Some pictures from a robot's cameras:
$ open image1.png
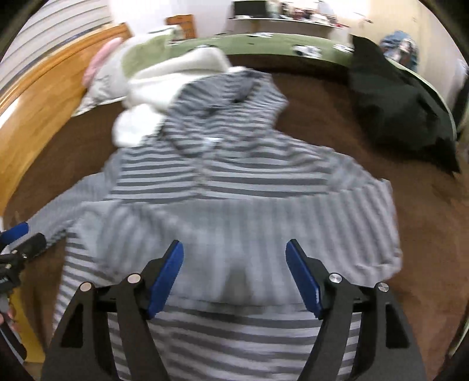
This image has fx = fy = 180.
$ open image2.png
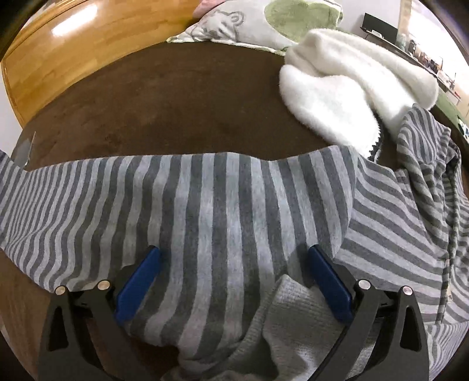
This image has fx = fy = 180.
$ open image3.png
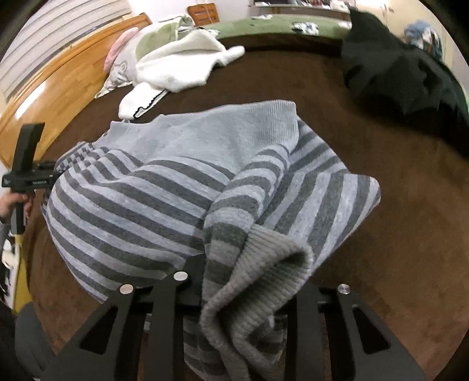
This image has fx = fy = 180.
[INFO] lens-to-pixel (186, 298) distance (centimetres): 7
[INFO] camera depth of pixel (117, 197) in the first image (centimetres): 26
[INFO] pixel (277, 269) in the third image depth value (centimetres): 7
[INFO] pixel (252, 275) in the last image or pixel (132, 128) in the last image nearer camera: pixel (252, 275) in the last image
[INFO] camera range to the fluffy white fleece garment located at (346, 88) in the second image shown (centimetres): 17
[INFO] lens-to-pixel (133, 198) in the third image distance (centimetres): 12
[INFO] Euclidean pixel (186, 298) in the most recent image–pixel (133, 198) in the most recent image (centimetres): 9
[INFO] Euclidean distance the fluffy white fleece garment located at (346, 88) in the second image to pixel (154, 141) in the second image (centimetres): 24
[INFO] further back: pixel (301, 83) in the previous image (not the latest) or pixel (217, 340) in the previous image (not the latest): pixel (301, 83) in the previous image (not the latest)
